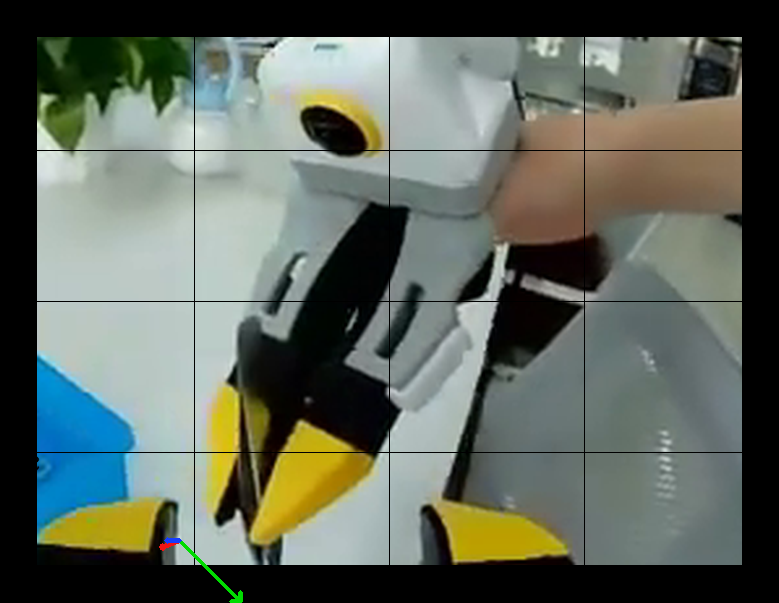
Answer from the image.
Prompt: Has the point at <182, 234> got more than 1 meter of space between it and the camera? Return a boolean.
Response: false

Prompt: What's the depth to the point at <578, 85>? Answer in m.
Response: 5.167 meters.

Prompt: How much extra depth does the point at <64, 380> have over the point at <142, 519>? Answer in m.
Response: 0.178 meters behind.

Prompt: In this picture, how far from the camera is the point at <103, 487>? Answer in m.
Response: The point at <103, 487> sits about 0.245 meters away.

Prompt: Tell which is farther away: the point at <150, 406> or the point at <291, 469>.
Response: The point at <150, 406> is farther.

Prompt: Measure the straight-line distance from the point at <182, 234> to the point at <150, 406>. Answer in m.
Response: Straight line: 0.289 meters.

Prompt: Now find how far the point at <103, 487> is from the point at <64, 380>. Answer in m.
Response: roughly 0.068 meters

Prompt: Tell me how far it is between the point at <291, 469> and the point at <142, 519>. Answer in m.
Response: Best guess: 0.080 meters.

